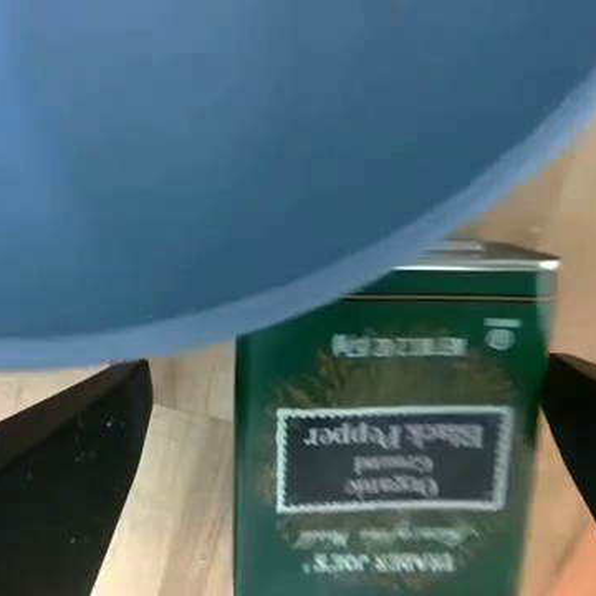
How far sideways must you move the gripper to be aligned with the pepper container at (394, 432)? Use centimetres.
Right by 0.6 cm.
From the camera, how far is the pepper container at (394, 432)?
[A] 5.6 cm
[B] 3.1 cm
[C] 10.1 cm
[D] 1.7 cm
C
